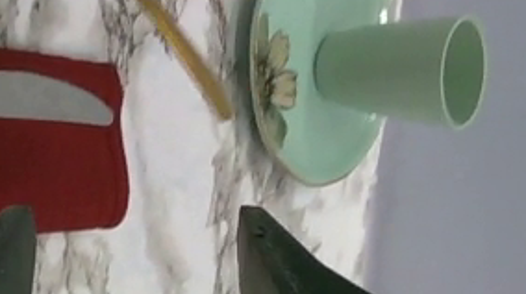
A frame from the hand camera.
if the fingers only open to 10 cm, is the green cup too wide for them?

no

Please say which way the green cup must be moved horizontally for it to be centred in this photo.

left

